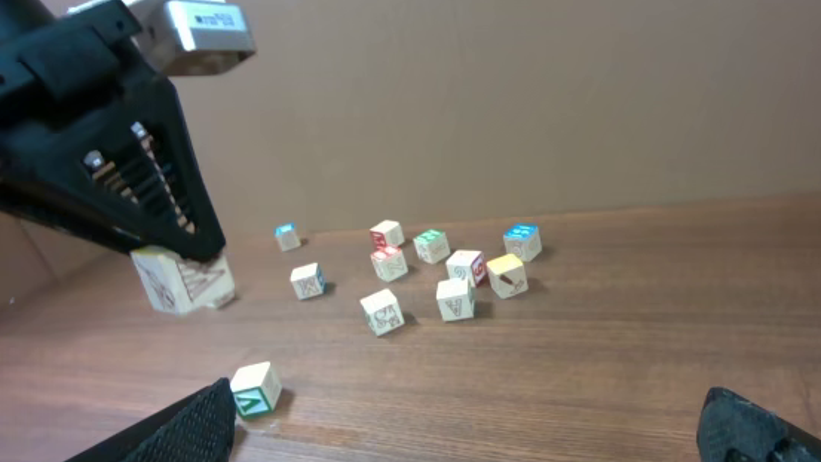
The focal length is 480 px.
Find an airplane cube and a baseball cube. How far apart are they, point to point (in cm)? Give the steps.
Airplane cube: pixel (453, 288), depth ≈ 45.6 cm
Baseball cube: pixel (380, 306), depth ≈ 45.7 cm
Offset in the image plane ≈ 7.1 cm
Depth offset = 45.7 − 45.6 = 0.1 cm
Straight-line distance = √(offset in the image plane² + depth offset²) = √(7.1² + 0.1²) = 7.1 cm
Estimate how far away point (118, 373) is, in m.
0.509
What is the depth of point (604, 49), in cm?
52.7
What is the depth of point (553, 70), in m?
0.555
